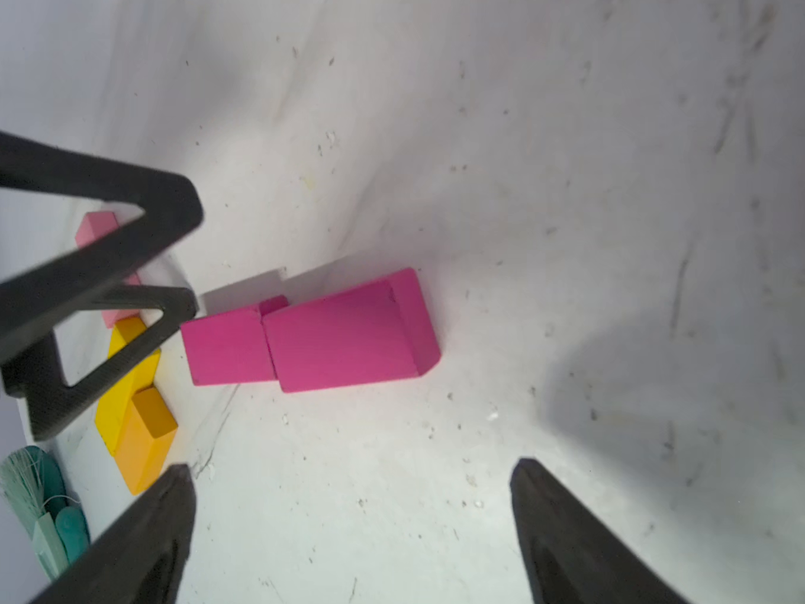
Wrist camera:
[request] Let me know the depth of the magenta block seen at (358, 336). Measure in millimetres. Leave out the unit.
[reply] 125
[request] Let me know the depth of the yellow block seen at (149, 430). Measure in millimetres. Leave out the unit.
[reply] 227
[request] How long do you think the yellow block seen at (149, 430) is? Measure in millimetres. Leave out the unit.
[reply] 62
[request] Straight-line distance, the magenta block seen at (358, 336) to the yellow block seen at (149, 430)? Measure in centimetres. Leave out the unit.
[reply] 17.0
